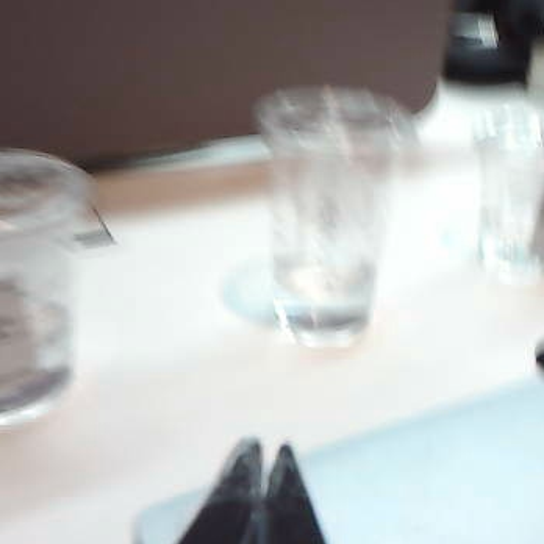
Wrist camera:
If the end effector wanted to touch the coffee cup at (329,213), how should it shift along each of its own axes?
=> 2 millimeters to the right / 142 millimeters down / 302 millimeters forward.
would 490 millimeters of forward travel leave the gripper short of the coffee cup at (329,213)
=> No.
